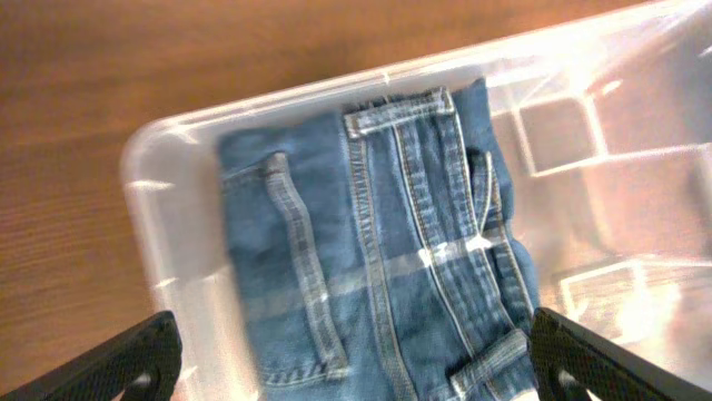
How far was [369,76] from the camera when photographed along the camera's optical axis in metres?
0.207

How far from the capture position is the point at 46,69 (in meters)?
0.338

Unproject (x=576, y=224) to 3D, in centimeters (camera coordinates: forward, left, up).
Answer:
(35.1, -21.5, -2.2)

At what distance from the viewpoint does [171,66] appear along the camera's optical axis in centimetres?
34.4

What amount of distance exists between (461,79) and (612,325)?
11.64 inches

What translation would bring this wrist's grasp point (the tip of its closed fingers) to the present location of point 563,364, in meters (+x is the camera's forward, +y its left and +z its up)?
(-0.015, -0.047, -0.003)

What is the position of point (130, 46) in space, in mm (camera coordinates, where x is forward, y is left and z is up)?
(343, 217, 149)

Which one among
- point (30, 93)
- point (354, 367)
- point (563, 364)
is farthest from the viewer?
point (30, 93)

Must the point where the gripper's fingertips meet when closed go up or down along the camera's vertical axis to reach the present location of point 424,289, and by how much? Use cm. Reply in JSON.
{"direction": "down", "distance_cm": 2.4}

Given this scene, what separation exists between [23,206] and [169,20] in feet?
0.722

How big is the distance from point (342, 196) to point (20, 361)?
342 millimetres

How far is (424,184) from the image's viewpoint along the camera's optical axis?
0.752 feet

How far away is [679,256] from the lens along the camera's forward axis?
0.354 metres

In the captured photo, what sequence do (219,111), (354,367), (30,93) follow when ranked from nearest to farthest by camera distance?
(219,111), (354,367), (30,93)

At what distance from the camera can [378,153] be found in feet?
0.719

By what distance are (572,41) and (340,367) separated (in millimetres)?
244

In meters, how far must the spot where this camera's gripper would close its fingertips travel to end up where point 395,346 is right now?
0.149

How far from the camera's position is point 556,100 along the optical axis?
1.159 feet

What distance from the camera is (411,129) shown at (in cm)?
21.4

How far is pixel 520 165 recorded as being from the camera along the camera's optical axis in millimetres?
348

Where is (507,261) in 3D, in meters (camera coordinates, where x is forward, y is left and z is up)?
(0.252, -0.106, -0.042)

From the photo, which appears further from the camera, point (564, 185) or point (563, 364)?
point (564, 185)

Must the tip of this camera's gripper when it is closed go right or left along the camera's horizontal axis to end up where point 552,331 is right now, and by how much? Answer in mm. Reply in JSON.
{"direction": "right", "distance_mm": 47}

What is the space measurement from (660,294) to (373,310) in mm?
312

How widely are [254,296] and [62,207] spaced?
239mm

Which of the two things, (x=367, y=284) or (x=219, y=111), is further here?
(x=367, y=284)

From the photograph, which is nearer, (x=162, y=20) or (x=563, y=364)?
(x=563, y=364)
